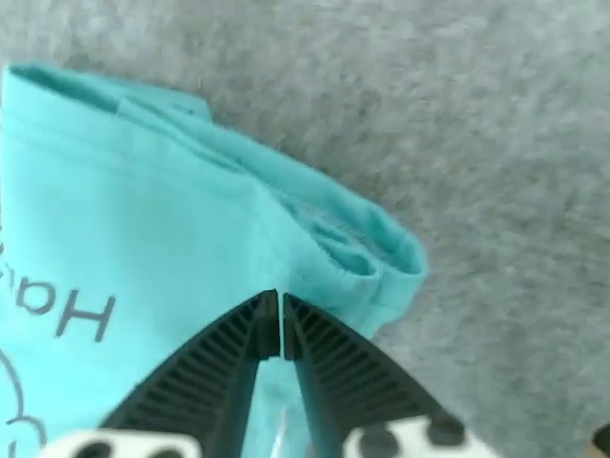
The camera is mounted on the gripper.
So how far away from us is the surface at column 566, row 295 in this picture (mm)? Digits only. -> 169
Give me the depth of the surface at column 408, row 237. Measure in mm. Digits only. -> 154
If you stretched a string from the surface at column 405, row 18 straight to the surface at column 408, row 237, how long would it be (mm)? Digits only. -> 89
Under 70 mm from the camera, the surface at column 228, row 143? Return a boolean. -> false
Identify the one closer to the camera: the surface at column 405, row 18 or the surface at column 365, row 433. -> surface at column 365, row 433
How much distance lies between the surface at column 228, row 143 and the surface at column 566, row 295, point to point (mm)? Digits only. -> 142
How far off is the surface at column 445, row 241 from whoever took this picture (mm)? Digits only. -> 174
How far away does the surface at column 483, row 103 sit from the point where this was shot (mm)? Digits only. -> 171
